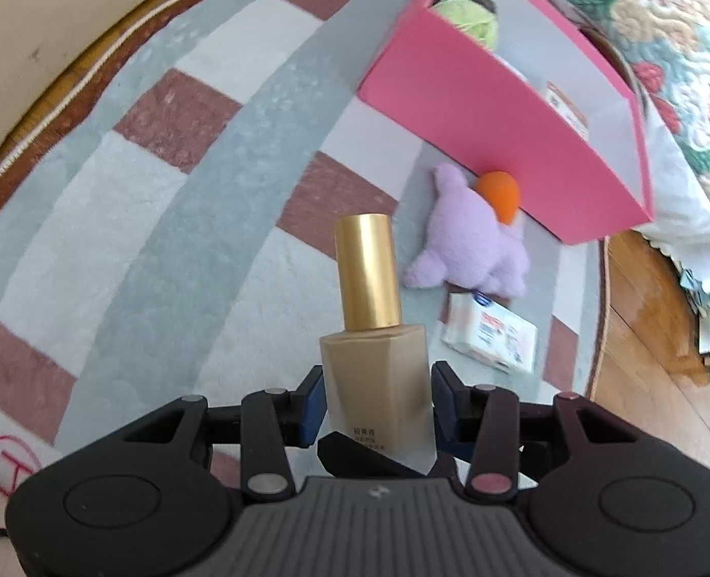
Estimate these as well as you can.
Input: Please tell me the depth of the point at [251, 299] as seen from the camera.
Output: 20.9 centimeters
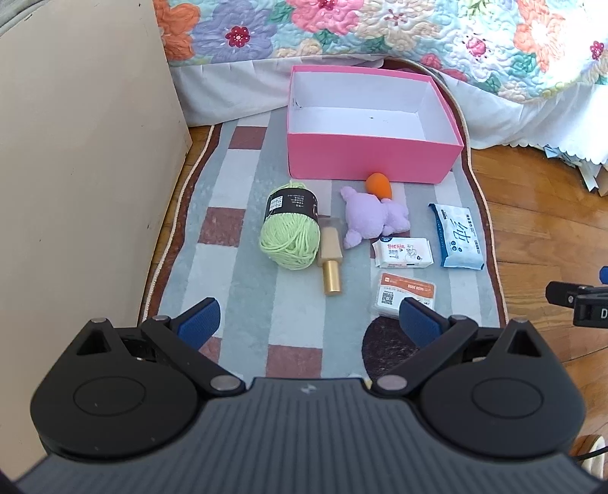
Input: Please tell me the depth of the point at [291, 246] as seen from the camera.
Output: 32.9 centimeters
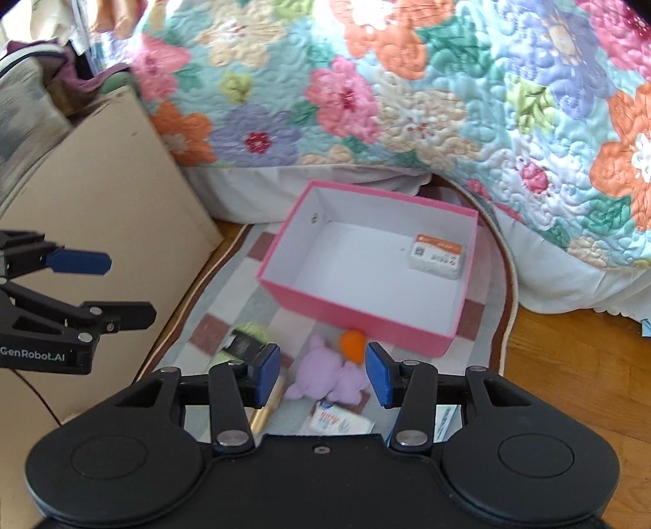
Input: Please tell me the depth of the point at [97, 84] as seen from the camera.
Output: 33.0 centimeters
